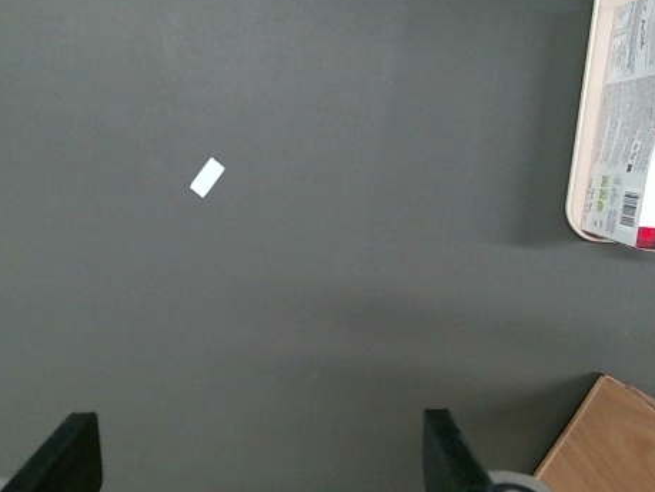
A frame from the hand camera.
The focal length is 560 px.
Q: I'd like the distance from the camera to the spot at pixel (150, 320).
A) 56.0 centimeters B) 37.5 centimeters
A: A) 56.0 centimeters
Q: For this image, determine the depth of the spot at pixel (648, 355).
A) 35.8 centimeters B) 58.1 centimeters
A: B) 58.1 centimeters
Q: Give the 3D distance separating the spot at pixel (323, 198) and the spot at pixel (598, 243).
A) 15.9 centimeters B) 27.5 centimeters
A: B) 27.5 centimeters
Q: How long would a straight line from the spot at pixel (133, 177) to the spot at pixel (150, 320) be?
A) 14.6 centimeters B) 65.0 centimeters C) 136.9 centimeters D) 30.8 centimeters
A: A) 14.6 centimeters
